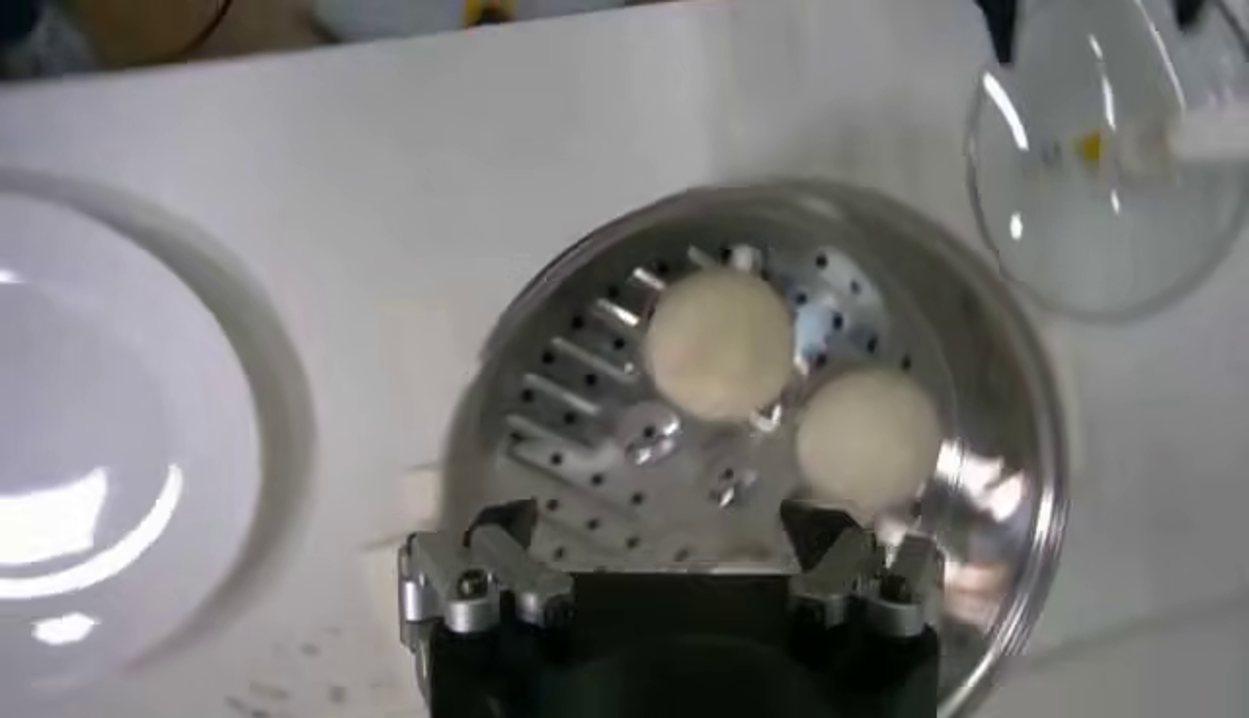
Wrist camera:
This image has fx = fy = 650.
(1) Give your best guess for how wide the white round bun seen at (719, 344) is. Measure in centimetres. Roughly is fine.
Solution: 7 centimeters.
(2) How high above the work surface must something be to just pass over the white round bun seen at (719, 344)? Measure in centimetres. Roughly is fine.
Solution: 20 centimeters.
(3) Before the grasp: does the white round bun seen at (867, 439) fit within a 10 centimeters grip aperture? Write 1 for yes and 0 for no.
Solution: 1
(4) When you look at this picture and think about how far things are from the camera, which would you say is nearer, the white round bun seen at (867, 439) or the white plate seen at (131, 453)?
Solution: The white round bun.
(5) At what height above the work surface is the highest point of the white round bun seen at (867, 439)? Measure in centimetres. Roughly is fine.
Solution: 20 centimeters.
